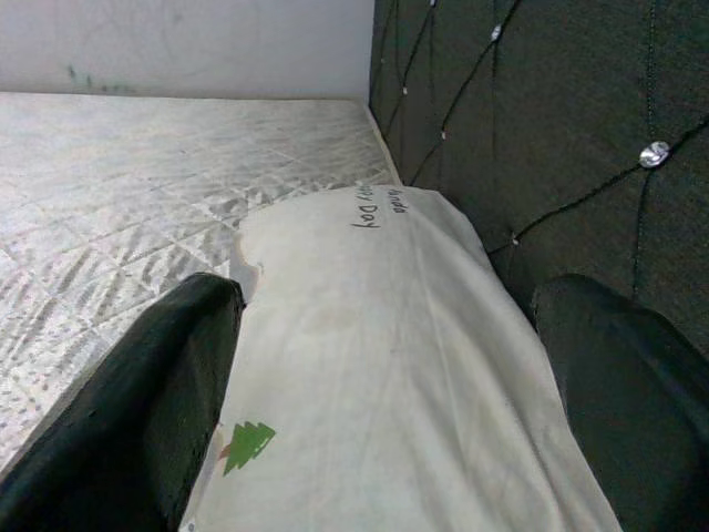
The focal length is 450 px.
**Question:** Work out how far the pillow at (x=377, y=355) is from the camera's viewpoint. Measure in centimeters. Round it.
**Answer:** 37

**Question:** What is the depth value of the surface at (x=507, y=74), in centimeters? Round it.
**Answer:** 50

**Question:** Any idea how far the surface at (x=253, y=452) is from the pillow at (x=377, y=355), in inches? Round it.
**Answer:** 5

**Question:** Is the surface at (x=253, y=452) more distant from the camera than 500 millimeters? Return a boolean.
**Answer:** false

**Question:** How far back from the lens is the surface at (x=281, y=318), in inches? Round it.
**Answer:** 17

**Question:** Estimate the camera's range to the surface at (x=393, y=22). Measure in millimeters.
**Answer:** 989

